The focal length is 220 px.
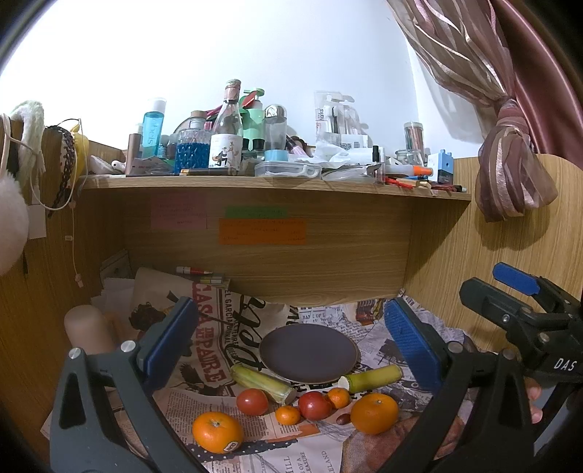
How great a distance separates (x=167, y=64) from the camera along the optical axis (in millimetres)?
401

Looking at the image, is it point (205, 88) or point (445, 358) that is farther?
point (205, 88)

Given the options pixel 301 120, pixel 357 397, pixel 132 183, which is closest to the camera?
pixel 132 183

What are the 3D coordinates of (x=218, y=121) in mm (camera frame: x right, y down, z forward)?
(-111, -174, 300)

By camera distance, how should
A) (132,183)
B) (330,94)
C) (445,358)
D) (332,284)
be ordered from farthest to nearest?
(332,284), (330,94), (132,183), (445,358)

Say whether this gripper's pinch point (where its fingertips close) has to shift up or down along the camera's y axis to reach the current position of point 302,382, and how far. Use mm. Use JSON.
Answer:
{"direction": "down", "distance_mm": 207}

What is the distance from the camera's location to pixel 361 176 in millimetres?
316

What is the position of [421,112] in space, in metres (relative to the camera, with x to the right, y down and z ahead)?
(0.405, -0.380, 0.533)

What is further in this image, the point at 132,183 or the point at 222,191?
the point at 222,191

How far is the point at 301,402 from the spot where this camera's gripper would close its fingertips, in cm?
23.8

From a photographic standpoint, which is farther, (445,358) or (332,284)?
(332,284)

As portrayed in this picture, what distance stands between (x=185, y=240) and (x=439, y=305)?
63.7cm

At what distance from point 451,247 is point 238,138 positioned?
1.638ft

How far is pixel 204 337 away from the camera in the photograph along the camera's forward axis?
386 mm

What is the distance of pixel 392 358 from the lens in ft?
1.25

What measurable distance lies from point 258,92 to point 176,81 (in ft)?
0.80

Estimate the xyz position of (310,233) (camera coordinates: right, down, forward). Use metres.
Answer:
(0.047, -0.004, 0.540)

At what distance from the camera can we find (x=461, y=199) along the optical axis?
1.180 feet

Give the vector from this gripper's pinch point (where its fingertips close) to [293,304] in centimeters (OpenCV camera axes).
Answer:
(0.7, 14.5, 43.1)

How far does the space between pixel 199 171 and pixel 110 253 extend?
32.2 cm

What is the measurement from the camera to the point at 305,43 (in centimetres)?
45.9

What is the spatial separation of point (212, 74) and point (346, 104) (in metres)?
0.35

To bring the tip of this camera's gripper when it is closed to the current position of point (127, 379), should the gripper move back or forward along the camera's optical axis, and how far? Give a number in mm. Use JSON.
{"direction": "back", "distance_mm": 86}

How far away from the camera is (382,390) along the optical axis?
295mm

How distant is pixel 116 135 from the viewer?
407mm

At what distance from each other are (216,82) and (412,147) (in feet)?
1.71

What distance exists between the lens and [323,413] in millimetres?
237
